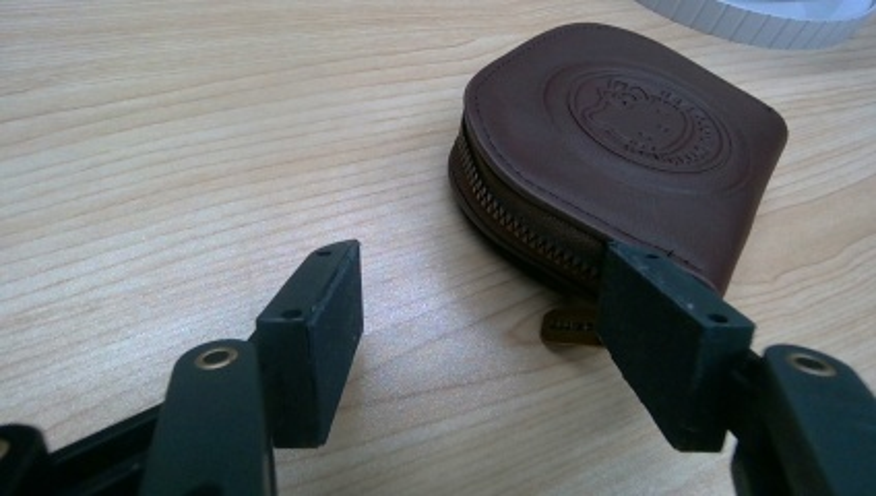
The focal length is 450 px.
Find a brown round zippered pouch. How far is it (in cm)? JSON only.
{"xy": [618, 149], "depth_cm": 12.4}
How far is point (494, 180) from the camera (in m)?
0.118
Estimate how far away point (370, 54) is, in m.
0.181
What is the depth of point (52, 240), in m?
0.119
